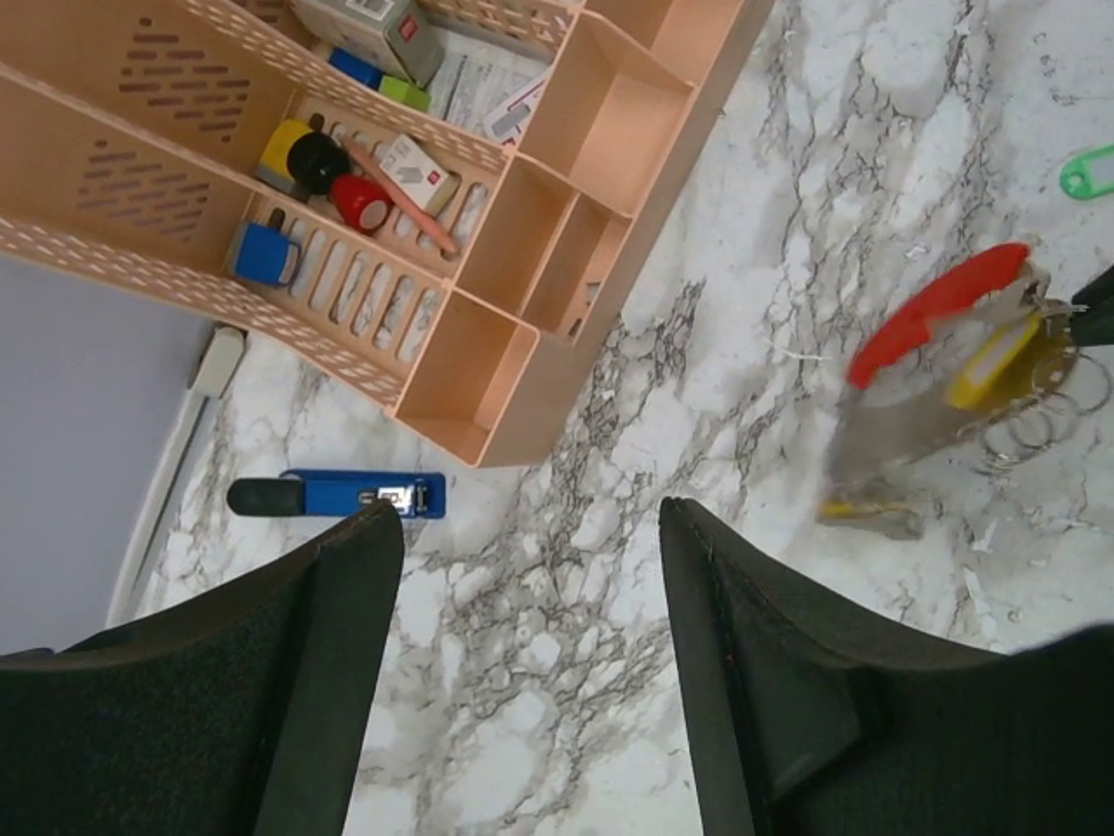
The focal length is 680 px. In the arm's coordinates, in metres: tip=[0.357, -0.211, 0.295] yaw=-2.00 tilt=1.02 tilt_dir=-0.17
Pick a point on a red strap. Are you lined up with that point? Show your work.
Red strap: pixel (987, 270)
Where the gripper would land if it went straight down: (731, 498)
Offset right in the picture ≈ 0.124 m
Offset up in the picture ≈ 0.095 m
Picture right, in the arm's axes = (cos(yaw), sin(yaw)) = (cos(-2.00), sin(-2.00)) = (-0.416, -0.909)
Picture up, in the arm's axes = (-sin(yaw), cos(yaw)) = (0.909, -0.416)
Move = offset right × picture right + offset up × picture up = 0.124 × (-0.416, -0.909) + 0.095 × (0.909, -0.416) = (0.035, -0.152) m
Goal = tip + move = (0.357, -0.211) + (0.035, -0.152) = (0.392, -0.363) m
Distance to move = √(0.035² + (-0.152)²) = 0.156 m
Lined up (within 0.02 m)? 0.156 ≥ 0.02, so no
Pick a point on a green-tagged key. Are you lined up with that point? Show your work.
Green-tagged key: pixel (1085, 183)
Where the gripper would land if it went straight down: (731, 498)
Offset right in the picture ≈ 0.182 m
Offset up in the picture ≈ 0.155 m
Picture right, in the arm's axes = (cos(yaw), sin(yaw)) = (cos(-2.00), sin(-2.00)) = (-0.416, -0.909)
Picture up, in the arm's axes = (-sin(yaw), cos(yaw)) = (0.909, -0.416)
Move = offset right × picture right + offset up × picture up = 0.182 × (-0.416, -0.909) + 0.155 × (0.909, -0.416) = (0.065, -0.230) m
Goal = tip + move = (0.357, -0.211) + (0.065, -0.230) = (0.422, -0.441) m
Distance to move = √(0.065² + (-0.230)²) = 0.239 m
Lined up (within 0.02 m)? 0.239 ≥ 0.02, so no
